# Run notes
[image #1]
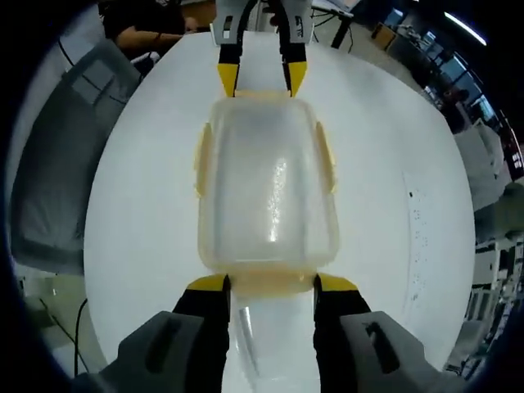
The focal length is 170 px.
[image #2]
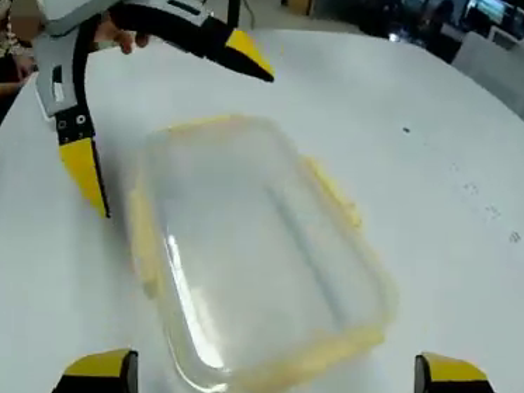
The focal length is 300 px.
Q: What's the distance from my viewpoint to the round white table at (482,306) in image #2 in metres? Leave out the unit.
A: 0.197
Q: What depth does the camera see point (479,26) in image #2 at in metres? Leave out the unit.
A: 3.097
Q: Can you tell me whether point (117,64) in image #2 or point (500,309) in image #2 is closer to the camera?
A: point (500,309) in image #2
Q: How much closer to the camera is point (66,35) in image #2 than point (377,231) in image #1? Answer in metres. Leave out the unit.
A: 0.087
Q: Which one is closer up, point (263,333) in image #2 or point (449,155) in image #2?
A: point (263,333) in image #2
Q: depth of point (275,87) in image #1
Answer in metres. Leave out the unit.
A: 0.270
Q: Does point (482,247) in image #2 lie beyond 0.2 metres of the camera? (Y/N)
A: Y.
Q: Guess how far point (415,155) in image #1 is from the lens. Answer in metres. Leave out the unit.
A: 0.296
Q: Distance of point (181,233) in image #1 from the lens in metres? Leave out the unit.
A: 0.190
